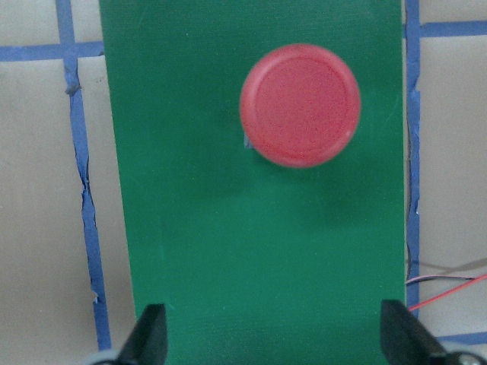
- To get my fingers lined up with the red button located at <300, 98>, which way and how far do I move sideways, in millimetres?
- right: 13 millimetres
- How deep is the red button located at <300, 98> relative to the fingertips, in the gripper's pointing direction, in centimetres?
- approx. 1.0 centimetres
